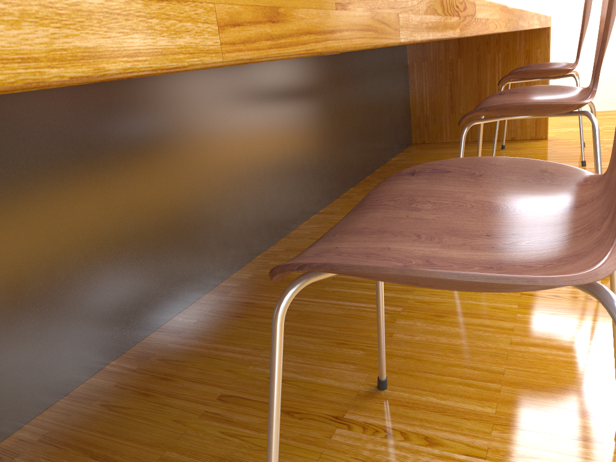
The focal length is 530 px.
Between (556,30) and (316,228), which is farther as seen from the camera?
(556,30)

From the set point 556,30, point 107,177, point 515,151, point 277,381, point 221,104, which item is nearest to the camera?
point 277,381

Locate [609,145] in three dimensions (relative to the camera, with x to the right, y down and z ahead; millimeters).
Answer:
(1412, -398, 2497)

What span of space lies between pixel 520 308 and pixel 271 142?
89 cm

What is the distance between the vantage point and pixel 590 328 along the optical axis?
103 centimetres

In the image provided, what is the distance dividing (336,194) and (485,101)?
76 cm

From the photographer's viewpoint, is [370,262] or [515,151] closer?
[370,262]

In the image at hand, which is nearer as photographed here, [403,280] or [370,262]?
[403,280]

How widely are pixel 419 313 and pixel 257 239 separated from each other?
24.5 inches

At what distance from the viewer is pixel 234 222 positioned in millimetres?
1505

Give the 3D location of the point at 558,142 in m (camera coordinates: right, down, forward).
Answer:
(1.27, -0.45, 2.69)

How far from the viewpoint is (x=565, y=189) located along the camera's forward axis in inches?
24.2

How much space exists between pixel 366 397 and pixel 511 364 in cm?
27

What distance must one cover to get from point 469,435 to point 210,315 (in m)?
0.68

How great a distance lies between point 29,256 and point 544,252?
33.0 inches

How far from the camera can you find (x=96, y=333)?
108cm

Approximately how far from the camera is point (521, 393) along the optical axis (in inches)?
34.1

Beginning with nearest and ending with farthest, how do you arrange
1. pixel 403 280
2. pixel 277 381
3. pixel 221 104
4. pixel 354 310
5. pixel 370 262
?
pixel 403 280 < pixel 370 262 < pixel 277 381 < pixel 354 310 < pixel 221 104

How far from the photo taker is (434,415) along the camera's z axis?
2.76 ft

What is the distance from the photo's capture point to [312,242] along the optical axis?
5.54 ft

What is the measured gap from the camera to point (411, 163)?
263 cm

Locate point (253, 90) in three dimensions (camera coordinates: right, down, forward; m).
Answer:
(-0.16, -0.41, 1.57)

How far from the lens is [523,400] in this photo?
85 cm
